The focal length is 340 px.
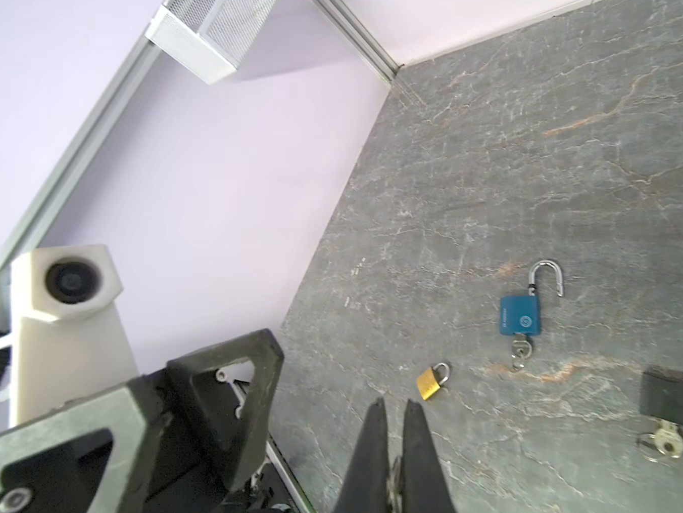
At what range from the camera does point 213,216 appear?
0.649 m

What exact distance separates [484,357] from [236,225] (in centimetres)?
49.5

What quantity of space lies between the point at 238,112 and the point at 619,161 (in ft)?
1.960

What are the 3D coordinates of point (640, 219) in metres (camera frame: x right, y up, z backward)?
(0.271, 0.030, -0.271)

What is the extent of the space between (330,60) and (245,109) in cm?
21.3

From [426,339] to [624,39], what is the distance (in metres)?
0.408

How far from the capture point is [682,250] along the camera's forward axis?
0.241m

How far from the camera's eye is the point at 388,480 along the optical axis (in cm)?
7.0

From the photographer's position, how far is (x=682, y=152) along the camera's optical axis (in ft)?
0.852

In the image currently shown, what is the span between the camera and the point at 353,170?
71.2 cm

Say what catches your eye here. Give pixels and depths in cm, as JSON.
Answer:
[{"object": "small brass padlock", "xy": [432, 381], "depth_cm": 37.6}, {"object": "key", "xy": [662, 441], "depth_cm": 21.7}, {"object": "blue padlock", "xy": [521, 312], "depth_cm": 31.7}, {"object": "black padlock", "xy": [671, 396], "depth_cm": 21.5}]

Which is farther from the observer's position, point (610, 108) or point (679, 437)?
point (610, 108)

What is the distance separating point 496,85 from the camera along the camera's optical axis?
472 mm

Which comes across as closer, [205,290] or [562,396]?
[562,396]

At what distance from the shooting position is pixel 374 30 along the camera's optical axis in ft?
2.297

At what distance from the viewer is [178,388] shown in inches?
7.41

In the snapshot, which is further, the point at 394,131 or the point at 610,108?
the point at 394,131

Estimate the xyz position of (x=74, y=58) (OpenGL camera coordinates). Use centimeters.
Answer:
(-37.5, 26.5, -52.7)
